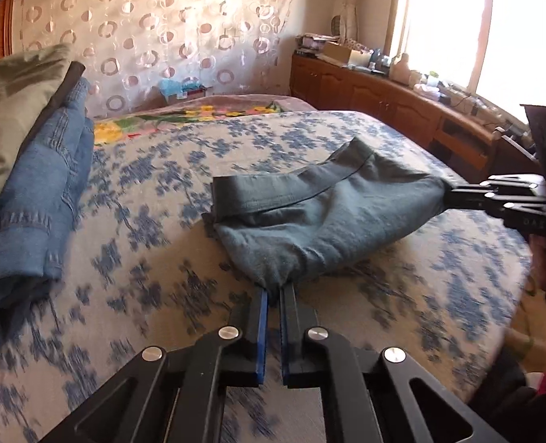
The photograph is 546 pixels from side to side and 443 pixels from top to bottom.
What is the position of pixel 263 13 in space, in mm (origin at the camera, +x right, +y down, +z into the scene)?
(-83, -1746, 1547)

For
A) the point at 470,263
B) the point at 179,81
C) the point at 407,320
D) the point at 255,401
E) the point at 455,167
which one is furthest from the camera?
the point at 179,81

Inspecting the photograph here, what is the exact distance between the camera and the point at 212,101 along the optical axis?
1.25 m

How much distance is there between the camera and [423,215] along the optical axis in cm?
17.2

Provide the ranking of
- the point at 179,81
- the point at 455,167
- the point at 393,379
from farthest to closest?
the point at 179,81, the point at 455,167, the point at 393,379

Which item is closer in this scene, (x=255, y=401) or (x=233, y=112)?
(x=255, y=401)

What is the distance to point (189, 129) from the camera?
35.7cm

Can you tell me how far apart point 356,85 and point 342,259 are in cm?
178.1

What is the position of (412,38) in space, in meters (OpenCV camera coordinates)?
(1.108, -1.473, 1.356)

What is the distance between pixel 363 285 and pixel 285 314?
0.358 ft

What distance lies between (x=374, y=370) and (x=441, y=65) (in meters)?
2.10

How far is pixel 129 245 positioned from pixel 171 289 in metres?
0.06

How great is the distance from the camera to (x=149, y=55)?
1.42 meters

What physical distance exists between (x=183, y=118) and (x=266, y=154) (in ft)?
3.21

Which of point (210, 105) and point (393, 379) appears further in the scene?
point (210, 105)

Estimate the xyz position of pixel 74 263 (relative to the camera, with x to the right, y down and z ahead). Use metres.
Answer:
(-0.171, 0.036, 0.162)

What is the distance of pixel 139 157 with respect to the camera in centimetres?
29.0

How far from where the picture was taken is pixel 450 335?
0.15 m

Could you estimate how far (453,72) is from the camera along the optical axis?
47.82 inches

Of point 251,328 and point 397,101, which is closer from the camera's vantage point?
point 251,328

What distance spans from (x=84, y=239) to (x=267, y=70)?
2.24 metres

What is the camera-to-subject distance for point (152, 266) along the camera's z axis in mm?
174

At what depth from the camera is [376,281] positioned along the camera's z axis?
18.3 centimetres
